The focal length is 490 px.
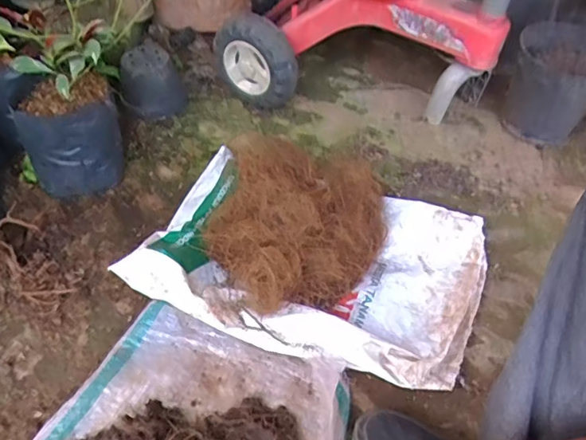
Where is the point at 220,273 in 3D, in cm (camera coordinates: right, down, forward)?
(-10.7, 7.9, 72.5)

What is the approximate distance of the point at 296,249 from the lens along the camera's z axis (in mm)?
659

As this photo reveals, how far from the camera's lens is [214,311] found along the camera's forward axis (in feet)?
2.140

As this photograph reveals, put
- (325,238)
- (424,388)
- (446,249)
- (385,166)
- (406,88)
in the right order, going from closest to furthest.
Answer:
1. (424,388)
2. (325,238)
3. (446,249)
4. (385,166)
5. (406,88)

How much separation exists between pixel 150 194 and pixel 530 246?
64.2 cm

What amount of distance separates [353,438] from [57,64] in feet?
2.163

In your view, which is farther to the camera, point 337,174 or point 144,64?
point 144,64

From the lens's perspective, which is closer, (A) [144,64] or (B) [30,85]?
(B) [30,85]

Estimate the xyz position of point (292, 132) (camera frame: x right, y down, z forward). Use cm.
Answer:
(-0.1, -17.4, 97.3)

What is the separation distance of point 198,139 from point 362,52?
0.442 metres

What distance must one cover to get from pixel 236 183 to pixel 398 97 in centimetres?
45.1

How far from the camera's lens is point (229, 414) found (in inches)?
23.21

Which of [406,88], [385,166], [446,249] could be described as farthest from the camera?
[406,88]

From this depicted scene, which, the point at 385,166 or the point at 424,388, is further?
the point at 385,166

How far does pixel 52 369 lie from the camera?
0.628 m

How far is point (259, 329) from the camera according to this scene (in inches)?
25.31

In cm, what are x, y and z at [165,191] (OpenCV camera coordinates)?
(-22.3, -4.9, 85.4)

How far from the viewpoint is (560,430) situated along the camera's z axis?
388 mm

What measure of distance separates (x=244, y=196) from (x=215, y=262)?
0.107 m

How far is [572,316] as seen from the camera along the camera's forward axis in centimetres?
36.1

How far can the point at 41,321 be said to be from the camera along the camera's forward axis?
67.1 centimetres

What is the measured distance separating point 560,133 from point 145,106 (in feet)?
2.825

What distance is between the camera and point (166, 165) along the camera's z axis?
0.894 meters
